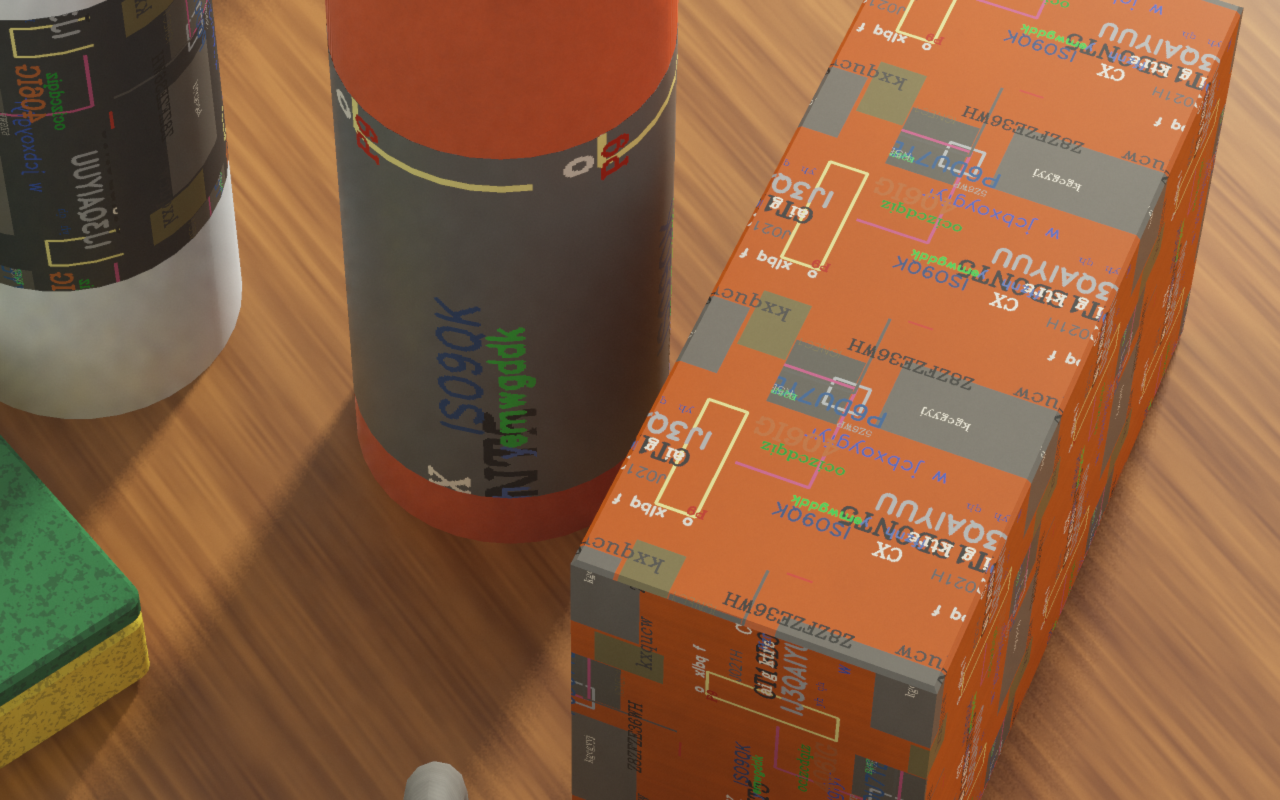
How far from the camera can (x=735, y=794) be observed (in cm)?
70.7

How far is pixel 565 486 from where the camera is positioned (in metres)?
0.778

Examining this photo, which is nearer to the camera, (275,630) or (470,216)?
(470,216)

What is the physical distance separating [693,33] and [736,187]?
0.137ft

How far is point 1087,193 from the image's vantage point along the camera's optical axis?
718 millimetres

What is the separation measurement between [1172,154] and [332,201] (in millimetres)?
192

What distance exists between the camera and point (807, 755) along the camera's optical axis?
68.8 centimetres

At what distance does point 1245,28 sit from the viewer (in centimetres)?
86.8

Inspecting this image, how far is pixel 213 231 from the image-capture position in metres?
0.789

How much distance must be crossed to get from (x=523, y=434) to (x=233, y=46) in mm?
142

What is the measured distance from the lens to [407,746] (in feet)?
2.504

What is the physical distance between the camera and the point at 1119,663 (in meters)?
0.775

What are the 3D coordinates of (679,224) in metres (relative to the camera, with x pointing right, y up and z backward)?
(0.008, 0.035, -0.836)

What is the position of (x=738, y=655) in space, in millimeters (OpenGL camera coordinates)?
(16, -41, -673)

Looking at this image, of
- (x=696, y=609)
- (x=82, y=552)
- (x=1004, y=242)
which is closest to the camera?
(x=696, y=609)

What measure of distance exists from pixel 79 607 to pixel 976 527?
17.2 cm

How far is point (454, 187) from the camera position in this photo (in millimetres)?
706

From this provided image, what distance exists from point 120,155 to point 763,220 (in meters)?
0.119

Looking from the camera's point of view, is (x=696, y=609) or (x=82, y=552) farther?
(x=82, y=552)

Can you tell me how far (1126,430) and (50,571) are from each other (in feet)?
0.658

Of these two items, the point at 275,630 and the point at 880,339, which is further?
the point at 275,630

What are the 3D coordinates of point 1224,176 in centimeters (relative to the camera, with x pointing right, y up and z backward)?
(11.7, 4.5, -84.5)

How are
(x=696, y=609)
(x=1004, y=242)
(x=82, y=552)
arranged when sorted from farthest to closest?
(x=82, y=552)
(x=1004, y=242)
(x=696, y=609)
